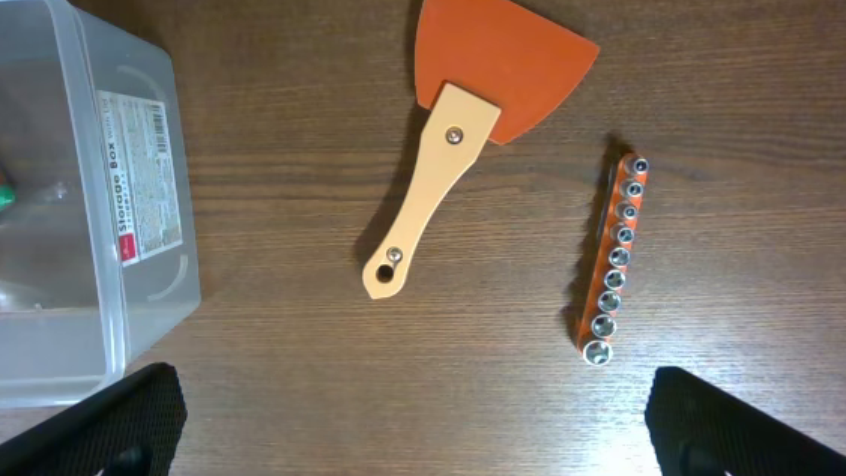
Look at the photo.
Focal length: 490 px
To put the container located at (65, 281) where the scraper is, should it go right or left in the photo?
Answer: Right
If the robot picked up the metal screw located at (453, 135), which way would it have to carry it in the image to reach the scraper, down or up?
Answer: Up
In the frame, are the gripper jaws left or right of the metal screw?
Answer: Left
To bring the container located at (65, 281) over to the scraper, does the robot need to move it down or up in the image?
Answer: Up
